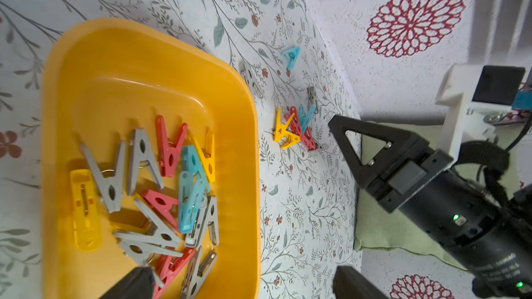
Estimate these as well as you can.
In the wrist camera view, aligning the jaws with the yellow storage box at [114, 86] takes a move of 114mm left and 64mm up.
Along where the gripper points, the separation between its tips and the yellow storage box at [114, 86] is 121mm.
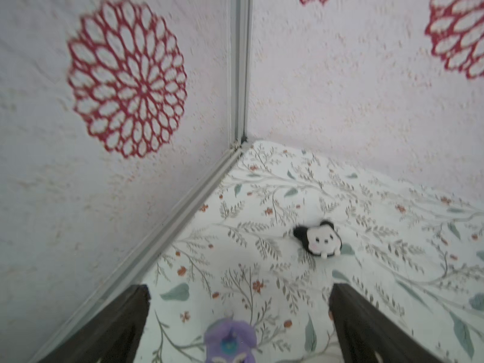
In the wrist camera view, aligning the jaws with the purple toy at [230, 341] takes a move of 11mm left and 94mm down.
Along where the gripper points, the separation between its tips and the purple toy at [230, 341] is 28mm.
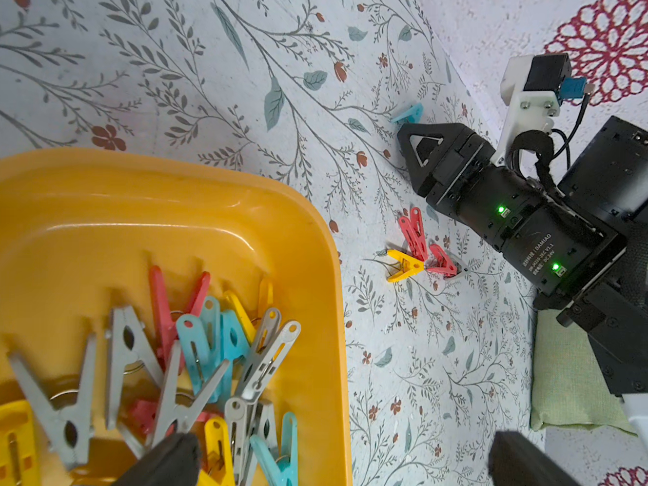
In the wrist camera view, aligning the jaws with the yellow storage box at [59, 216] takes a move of 134mm left and 39mm up.
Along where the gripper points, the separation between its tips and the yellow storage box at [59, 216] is 81mm.
